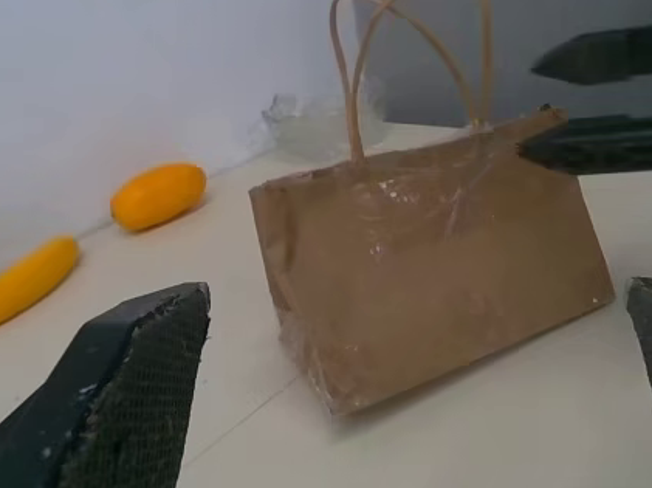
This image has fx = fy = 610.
Q1. Check: the surface at 330,454 nearer than 70 cm to camera? Answer yes or no.
A1. Yes

Q2. the surface at 319,290 further than 20 cm from cam
Answer yes or no.
A2. Yes

Q3. Guess how far the surface at 273,214 is from the lens. Report lengths in cm. Roughly is fine.
A3. It's 33 cm away.

